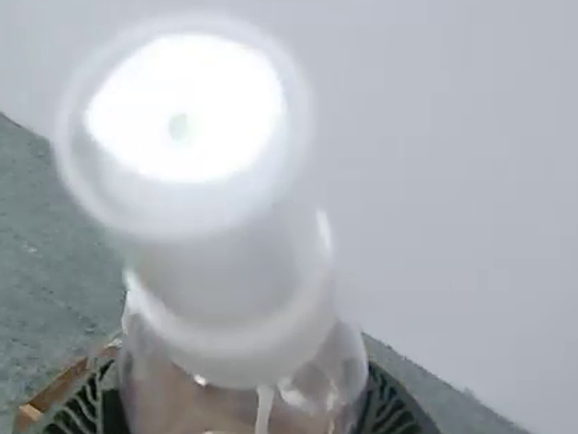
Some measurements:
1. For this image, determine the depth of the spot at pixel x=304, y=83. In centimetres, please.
53.6 centimetres
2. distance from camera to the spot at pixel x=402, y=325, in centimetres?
57.2 centimetres
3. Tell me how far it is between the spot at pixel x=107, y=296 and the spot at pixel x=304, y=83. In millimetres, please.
239 millimetres
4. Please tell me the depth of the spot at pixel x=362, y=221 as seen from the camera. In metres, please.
0.557 metres
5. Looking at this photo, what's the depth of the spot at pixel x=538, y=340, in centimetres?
52.6 centimetres
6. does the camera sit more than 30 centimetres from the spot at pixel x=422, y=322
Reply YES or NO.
YES
